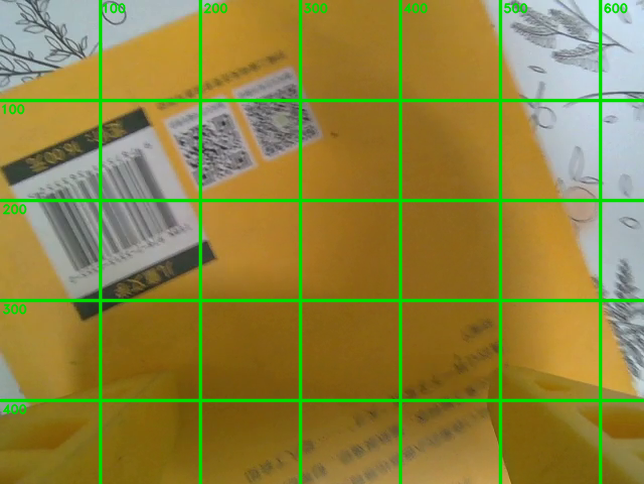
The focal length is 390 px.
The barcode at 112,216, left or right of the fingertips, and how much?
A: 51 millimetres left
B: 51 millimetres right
A
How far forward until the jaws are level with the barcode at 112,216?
13 millimetres.
